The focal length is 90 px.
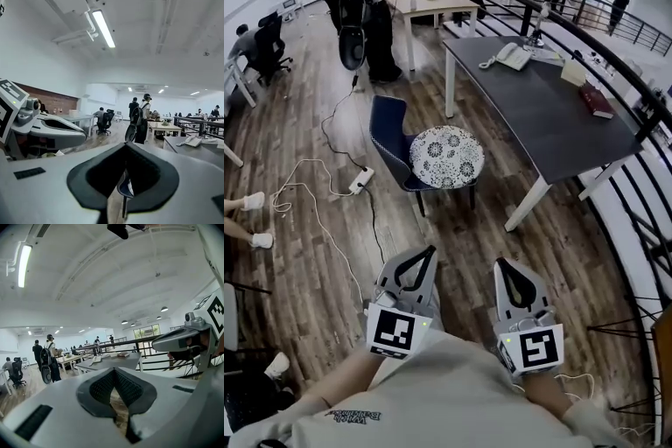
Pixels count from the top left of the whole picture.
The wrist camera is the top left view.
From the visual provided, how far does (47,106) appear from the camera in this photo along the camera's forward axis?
2.465m

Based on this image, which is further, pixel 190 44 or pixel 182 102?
pixel 182 102

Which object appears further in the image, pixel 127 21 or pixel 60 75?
pixel 60 75

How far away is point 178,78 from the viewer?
2.716m

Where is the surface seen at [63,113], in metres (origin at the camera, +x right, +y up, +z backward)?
(-1.708, -0.074, -3.124)

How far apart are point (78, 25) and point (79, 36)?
0.432m

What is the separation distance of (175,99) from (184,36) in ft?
12.668

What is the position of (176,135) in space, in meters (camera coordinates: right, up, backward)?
(2.287, -0.916, -2.841)

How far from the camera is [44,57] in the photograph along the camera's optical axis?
1.900 metres

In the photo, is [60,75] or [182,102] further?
[182,102]

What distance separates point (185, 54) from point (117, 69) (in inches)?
115.55

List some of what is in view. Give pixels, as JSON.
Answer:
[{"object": "blue chair", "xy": [124, 184]}]

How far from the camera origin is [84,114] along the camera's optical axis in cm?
395.1

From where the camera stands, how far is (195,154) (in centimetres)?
66.3

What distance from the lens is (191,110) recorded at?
176.34 inches

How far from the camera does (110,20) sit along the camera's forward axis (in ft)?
5.693

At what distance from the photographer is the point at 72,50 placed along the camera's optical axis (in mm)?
2701

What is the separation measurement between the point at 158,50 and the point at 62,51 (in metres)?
3.353
